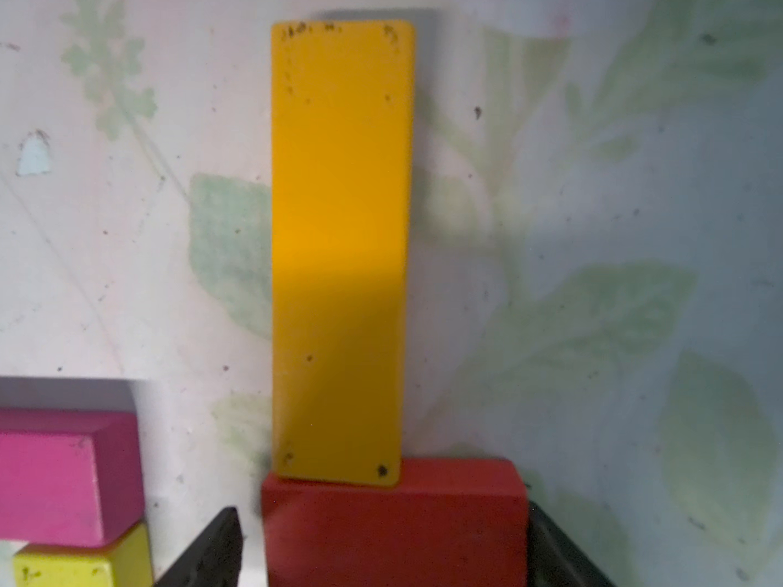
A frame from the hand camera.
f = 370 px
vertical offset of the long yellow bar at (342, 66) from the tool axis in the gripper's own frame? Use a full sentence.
For the arm to point straight at the long yellow bar at (342, 66), its up/down shift in the end effector's frame is 9.4 cm up.
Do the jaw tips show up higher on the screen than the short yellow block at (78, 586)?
Yes.
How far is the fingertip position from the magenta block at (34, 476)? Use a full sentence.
The distance separating the magenta block at (34, 476) from the fingertips is 8.8 cm.
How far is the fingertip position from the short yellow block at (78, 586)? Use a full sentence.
The distance separating the short yellow block at (78, 586) from the fingertips is 8.1 cm.
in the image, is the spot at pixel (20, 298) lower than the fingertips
No.
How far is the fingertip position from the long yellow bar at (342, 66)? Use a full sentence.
The distance separating the long yellow bar at (342, 66) from the fingertips is 9.7 cm.
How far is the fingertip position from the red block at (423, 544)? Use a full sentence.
The distance separating the red block at (423, 544) from the fingertips is 1.4 cm.
